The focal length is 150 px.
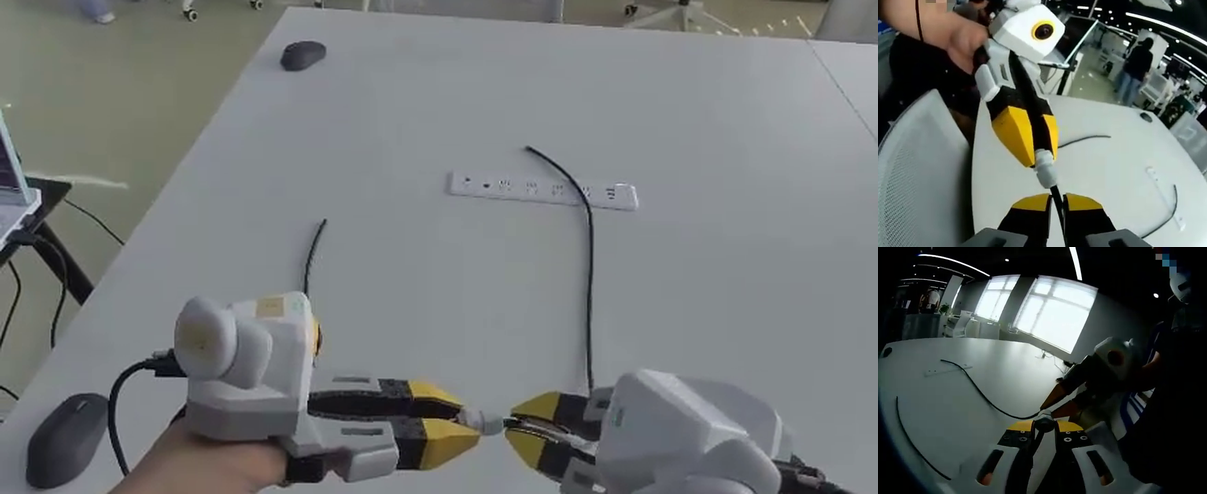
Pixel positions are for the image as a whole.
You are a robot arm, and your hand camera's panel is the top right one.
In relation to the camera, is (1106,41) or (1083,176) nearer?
(1083,176)

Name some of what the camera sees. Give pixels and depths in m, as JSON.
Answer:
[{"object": "gland", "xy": [1044, 170], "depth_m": 0.113}]

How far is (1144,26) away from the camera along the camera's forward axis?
3.68m

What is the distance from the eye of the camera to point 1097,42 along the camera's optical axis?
4.43 meters

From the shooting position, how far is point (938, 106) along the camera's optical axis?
0.28 metres

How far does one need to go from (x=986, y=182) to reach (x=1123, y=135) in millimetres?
572

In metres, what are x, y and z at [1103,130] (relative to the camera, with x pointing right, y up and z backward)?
(0.252, -0.028, -0.597)

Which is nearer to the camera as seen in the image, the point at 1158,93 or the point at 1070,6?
the point at 1158,93

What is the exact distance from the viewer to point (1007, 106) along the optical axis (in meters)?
0.11

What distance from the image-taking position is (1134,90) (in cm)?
256.0

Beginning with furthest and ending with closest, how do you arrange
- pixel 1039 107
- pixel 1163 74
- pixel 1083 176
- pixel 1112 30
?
pixel 1112 30 → pixel 1163 74 → pixel 1083 176 → pixel 1039 107

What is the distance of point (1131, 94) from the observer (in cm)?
261.6

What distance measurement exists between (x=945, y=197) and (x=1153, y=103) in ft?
10.11

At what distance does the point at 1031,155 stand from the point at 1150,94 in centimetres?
307.0

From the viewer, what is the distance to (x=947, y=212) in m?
0.22

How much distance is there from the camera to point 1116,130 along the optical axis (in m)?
0.62

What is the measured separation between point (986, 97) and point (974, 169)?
26.9cm

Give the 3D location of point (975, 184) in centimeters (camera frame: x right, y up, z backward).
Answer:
(-14.7, -13.3, -29.4)
